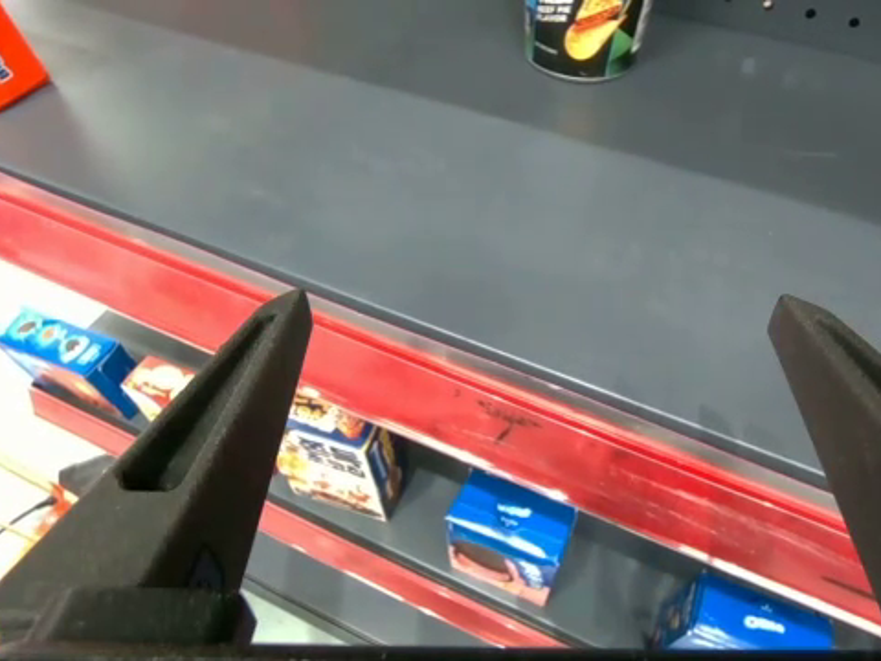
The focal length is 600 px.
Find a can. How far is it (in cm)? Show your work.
Location: (584, 33)
Endpoints: (525, 40), (641, 40)
Size in the image = 641 - 525 = 116 px
Actual size ≈ 6.2 cm
Depth = focal length * actual size / size in the image = 600 * 6.2 / 116 = 32.1 cm
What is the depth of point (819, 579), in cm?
19.7
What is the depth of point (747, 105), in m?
0.306
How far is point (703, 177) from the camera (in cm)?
27.3
